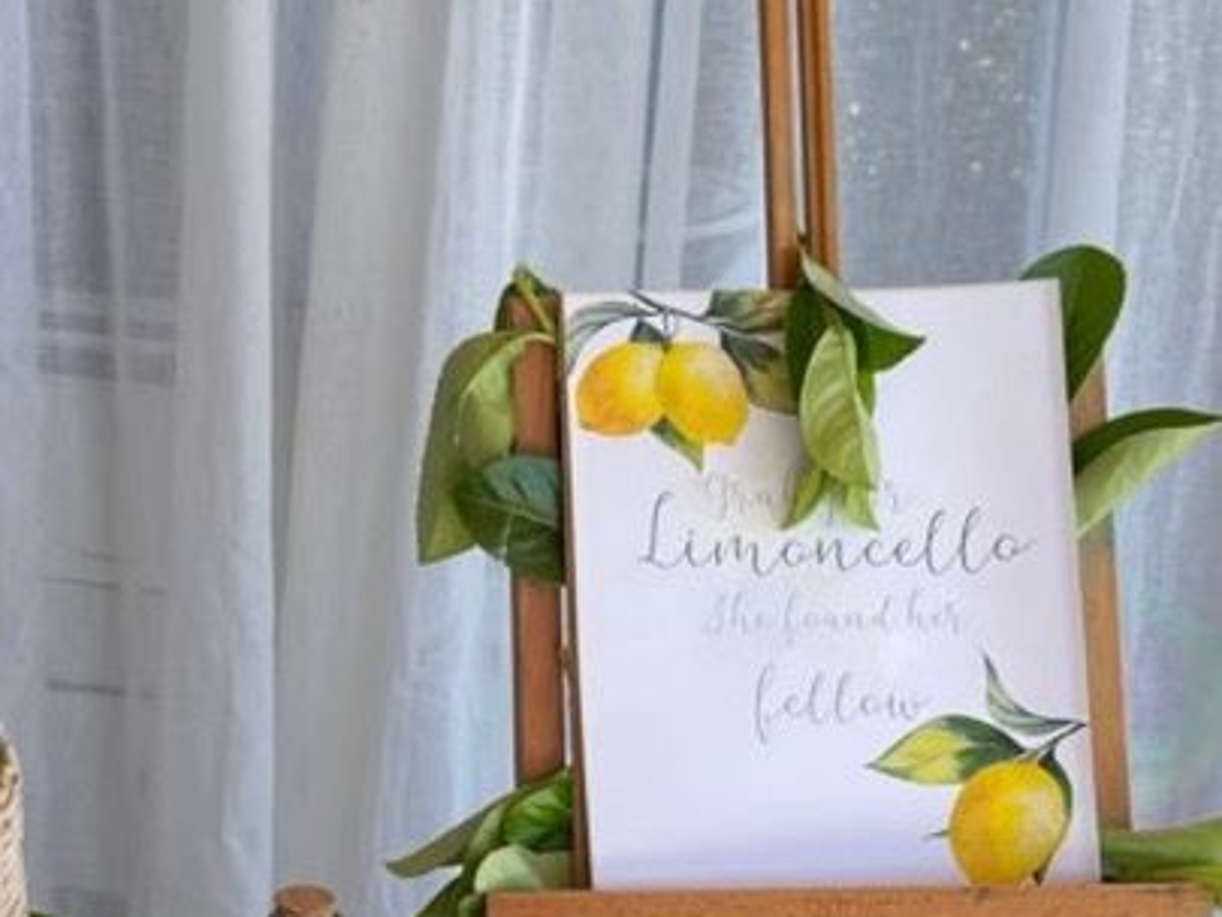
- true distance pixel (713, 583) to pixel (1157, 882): 0.2 m.
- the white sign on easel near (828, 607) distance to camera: 2.0 m.
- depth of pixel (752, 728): 2.0 m.
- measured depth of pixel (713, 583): 2.0 m.
